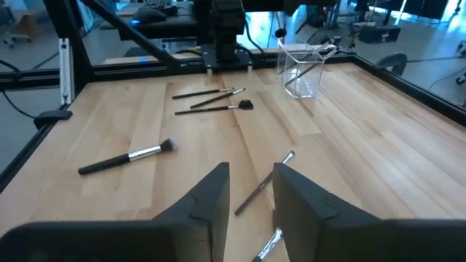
Question: Report the thin silver-tipped brush located at x=263, y=183's offset above or below the gripper's aim line in the tool frame. (Unit: mm) Positive means down.
Answer: +115

Question: What's the lateral misalignment of the largest brush located at x=130, y=157 relative to the jaws, in mm? Use signs: + is right.
Answer: -157

Question: how much to nudge the hand left or right for the thin silver-tipped brush located at x=263, y=183
(Unit: mm) Positive means right.
Answer: +33

Question: After going 400 mm forward, am I still short of the thin silver-tipped brush located at x=263, y=183? Write 1 for yes and 0 for no.
Answer: 0

